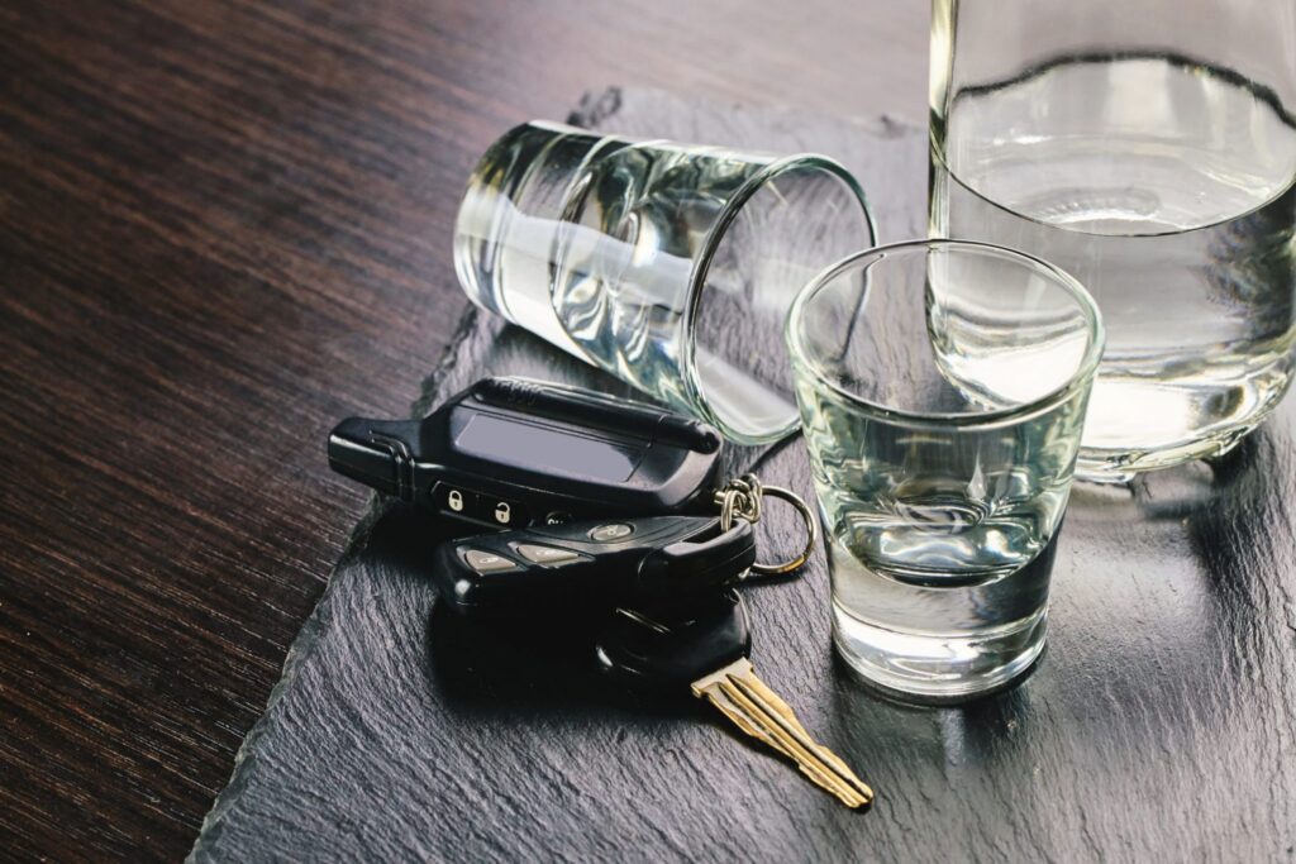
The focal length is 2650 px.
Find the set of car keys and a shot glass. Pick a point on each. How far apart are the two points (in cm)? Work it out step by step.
Set of car keys: at (600, 538), depth ~ 42.5 cm
Shot glass: at (942, 454), depth ~ 38.4 cm
Gap in the image plane ~ 5.2 cm
Depth gap = 42.5 - 38.4 = 4.1 cm
Distance = sqrt(gap in the image plane**2 + depth gap**2) = sqrt(5.2**2 + 4.1**2) = 6.6 cm
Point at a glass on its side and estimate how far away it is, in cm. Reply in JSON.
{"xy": [657, 258], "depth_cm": 45.8}
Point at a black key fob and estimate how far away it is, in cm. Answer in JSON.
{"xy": [534, 456], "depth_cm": 44.4}
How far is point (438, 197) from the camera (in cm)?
56.6
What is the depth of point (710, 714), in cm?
41.9
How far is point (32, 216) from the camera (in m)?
0.559
